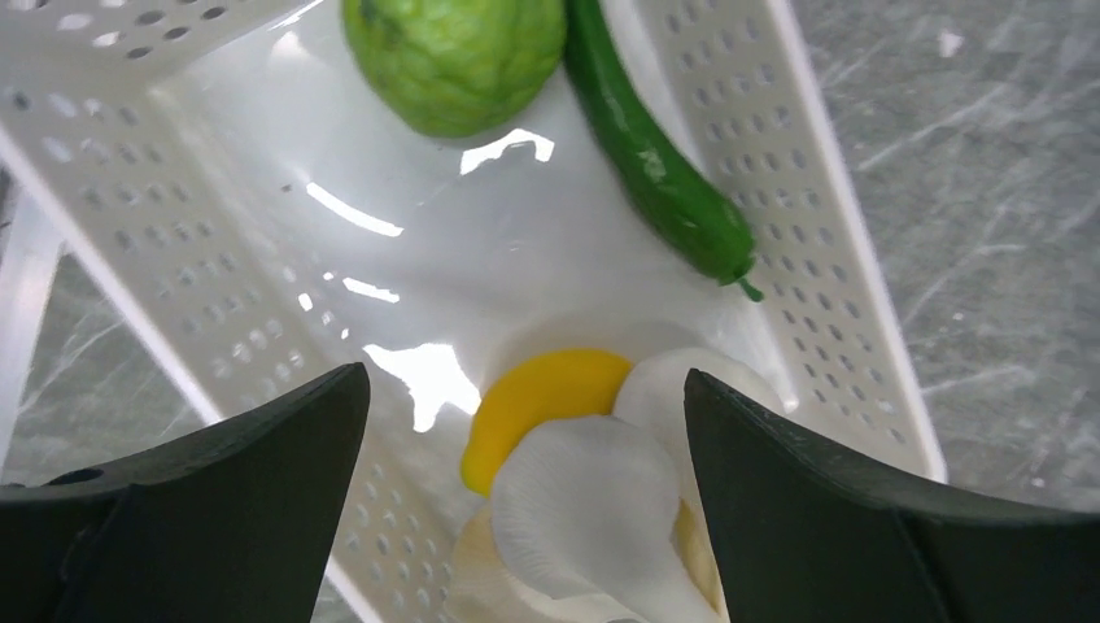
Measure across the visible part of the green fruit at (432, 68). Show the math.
Actual size ~ 6.5 cm
Opposite edges: (359, 68), (554, 68)
Size in pixels = 554 - 359 = 195 px
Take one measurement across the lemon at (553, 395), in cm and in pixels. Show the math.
Actual size ~ 7.3 cm
Opposite edges: (462, 458), (614, 354)
Size in pixels = sqrt((614 - 462)**2 + (458 - 354)**2) = 184 px
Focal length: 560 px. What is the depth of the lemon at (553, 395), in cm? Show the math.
Distance from the camera = focal length * actual size / size in pixels = 560 * 7.3 / 184 = 22.2 cm
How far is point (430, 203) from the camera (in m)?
0.238
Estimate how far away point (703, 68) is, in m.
0.210
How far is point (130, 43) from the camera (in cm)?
17.5
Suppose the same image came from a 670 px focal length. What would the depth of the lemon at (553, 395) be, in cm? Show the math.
Distance from the camera = focal length * actual size / size in pixels = 670 * 7.3 / 184 = 26.6 cm
